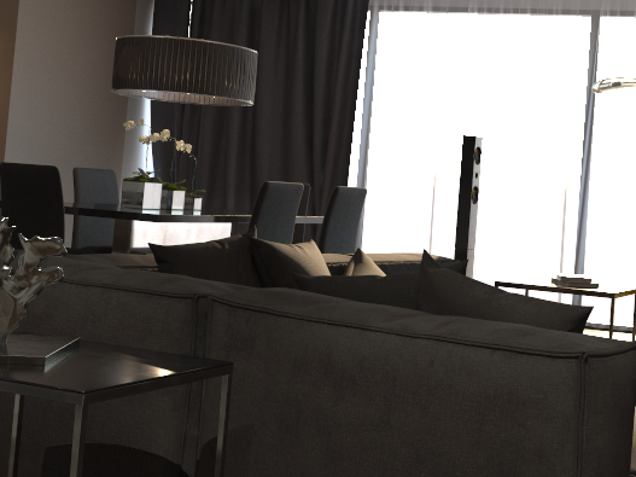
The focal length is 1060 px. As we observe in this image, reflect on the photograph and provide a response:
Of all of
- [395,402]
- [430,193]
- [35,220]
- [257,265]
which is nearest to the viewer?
[395,402]

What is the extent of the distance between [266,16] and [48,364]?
7.01m

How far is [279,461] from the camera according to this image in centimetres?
247

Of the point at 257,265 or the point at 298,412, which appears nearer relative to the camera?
the point at 298,412

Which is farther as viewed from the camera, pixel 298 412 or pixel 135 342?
pixel 135 342

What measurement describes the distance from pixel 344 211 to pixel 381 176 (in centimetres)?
257

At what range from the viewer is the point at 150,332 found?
9.23 feet

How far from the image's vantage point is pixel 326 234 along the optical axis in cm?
615

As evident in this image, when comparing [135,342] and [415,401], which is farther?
[135,342]

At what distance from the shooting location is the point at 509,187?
8.29 meters

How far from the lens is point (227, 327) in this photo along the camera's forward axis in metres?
2.64

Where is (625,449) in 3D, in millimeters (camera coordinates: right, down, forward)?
(620, 432, 2126)

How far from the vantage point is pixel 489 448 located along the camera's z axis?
83.9 inches

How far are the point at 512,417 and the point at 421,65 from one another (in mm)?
6782

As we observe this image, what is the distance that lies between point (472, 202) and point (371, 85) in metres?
3.65

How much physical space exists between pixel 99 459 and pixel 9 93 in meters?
5.77

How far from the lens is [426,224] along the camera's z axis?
28.4 feet

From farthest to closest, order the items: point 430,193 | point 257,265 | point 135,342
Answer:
1. point 430,193
2. point 257,265
3. point 135,342

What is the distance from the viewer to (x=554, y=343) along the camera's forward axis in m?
2.11

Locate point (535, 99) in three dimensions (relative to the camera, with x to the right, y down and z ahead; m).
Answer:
(1.70, -1.09, 8.22)

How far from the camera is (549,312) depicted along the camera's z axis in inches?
96.7

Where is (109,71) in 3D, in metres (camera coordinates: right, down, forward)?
(-1.68, -1.38, 9.09)

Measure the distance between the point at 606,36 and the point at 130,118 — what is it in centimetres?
408
